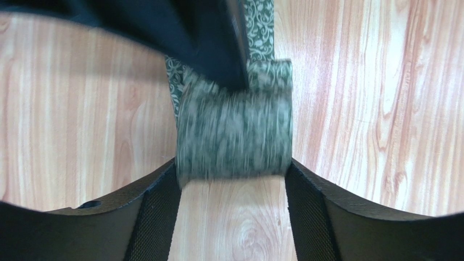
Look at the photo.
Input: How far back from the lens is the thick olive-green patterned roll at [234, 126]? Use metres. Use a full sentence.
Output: The z-distance from the camera to the thick olive-green patterned roll at [234, 126] is 0.120 m.
